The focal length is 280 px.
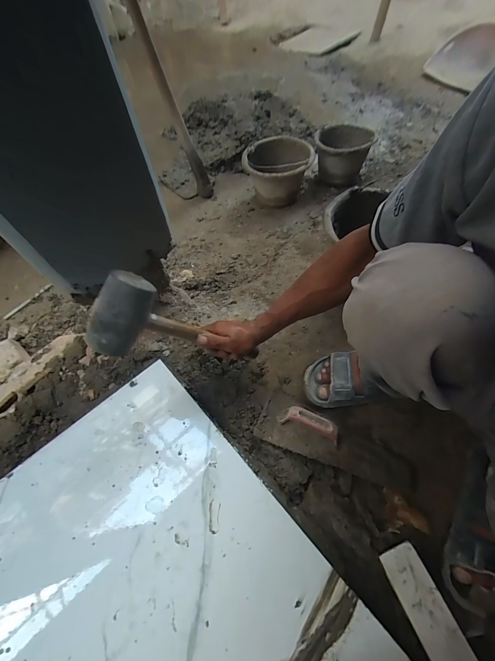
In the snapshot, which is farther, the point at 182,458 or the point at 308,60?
the point at 308,60

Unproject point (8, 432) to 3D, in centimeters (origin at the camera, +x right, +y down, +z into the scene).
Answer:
(-49.6, 21.1, 57.4)

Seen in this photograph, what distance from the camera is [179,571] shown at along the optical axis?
1.369 feet

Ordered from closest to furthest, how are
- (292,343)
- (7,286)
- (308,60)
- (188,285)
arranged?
(292,343) < (188,285) < (7,286) < (308,60)

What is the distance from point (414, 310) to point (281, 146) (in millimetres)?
1122

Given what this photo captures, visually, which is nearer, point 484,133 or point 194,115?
point 484,133

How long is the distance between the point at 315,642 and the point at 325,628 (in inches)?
0.81

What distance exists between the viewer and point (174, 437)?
20.29 inches

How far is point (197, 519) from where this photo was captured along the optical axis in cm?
44.8

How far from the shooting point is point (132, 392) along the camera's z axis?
564mm

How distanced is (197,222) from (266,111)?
27.39 inches

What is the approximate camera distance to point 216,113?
1.335 metres

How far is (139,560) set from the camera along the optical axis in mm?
426

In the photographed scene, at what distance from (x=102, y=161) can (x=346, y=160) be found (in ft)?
3.033

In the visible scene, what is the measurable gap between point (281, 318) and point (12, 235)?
1.363 ft

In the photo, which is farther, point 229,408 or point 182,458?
point 229,408

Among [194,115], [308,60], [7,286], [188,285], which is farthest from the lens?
[308,60]

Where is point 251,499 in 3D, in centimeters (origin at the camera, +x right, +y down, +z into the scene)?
(0.7, 28.1, 45.9)

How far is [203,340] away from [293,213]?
82.5cm

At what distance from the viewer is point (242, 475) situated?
0.478 m

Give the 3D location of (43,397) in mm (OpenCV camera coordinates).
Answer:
(-441, 144, 595)

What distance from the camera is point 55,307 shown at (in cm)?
89.8

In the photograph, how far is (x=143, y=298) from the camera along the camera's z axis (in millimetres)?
372
